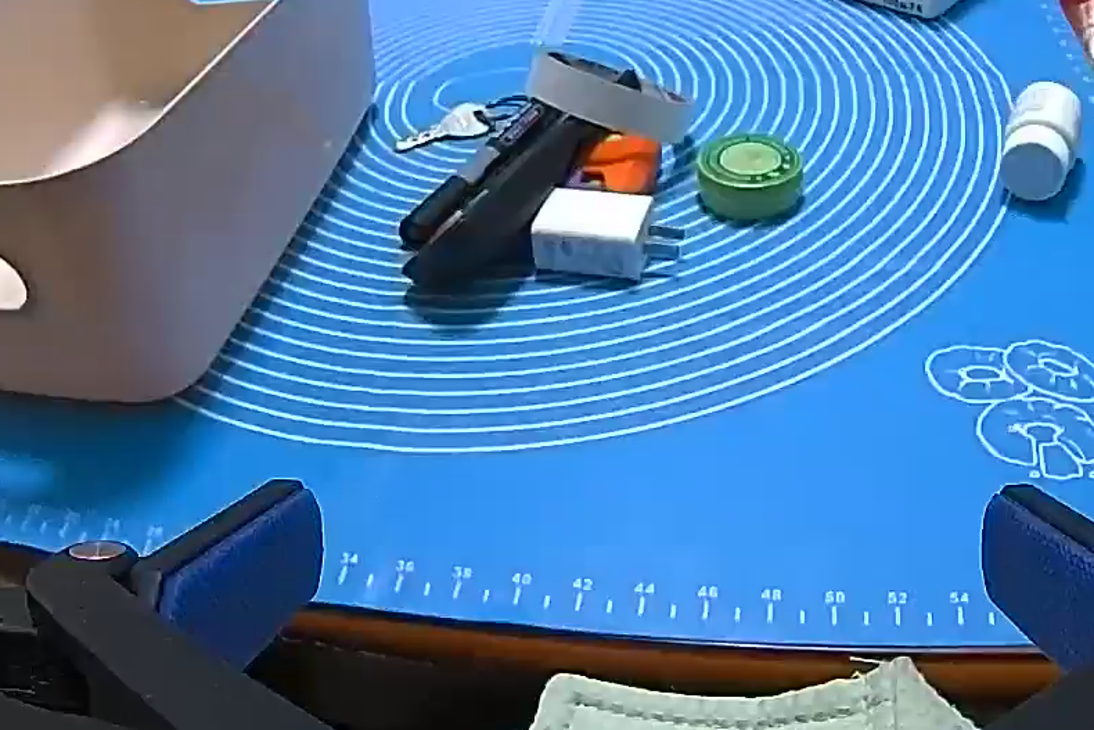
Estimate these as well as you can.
Prompt: Keeping the white charger visible while masking the white bottle at (1040,139), from which side of the image should a card slide in: left or right?
Response: Right.

Prompt: From the camera's angle, does the white bottle at (1040,139) head right if it's pushed at the white charger?
Response: No.

Prompt: If the left arm grips the white charger across its width and the right arm grips the empty beige bin at (118,169) the same way, which arm's gripper is open wider, right arm or left arm?
Response: Right arm.

Prompt: Which of the empty beige bin at (118,169) or the white charger would be the wrong answer to 'which is bigger in real life?'
Response: The white charger.

Prompt: Relative to the empty beige bin at (118,169), is the camera's pointing error a leftward one?
Response: No.

Prompt: Tapping the empty beige bin at (118,169) on its left edge sends it which way, away from the centre or toward the centre of the image?
Response: Toward the centre.

